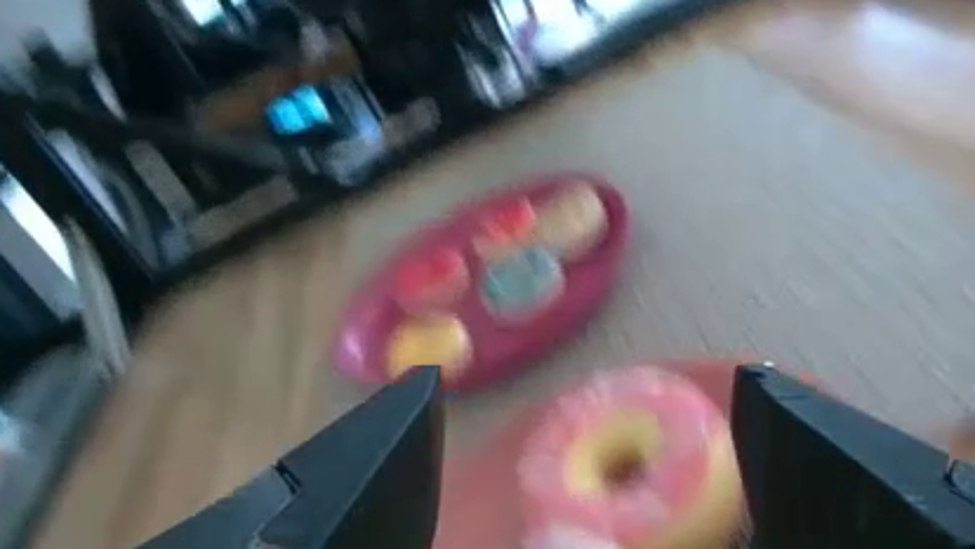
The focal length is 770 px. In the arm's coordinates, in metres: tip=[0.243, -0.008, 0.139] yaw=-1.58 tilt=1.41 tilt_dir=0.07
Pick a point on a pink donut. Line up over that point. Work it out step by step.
Pink donut: pixel (627, 460)
Where the gripper would land: below the picture
Offset right in the picture ≈ -0.036 m
Offset up in the picture ≈ 0.121 m
Picture right, in the arm's axes = (cos(yaw), sin(yaw)) = (cos(-1.58), sin(-1.58)) = (-0.009, -1.000)
Picture up, in the arm's axes = (-sin(yaw), cos(yaw)) = (1.000, -0.009)
Move = offset right × picture right + offset up × picture up = -0.036 × (-0.009, -1.000) + 0.121 × (1.000, -0.009) = (0.121, 0.035) m
New position = tip + move = (0.243, -0.008) + (0.121, 0.035) = (0.364, 0.027) m
Length of the move = √(0.121² + 0.035²) = 0.126 m
Lined up before the move (within 0.02 m)? 0.126 ≥ 0.02, so no
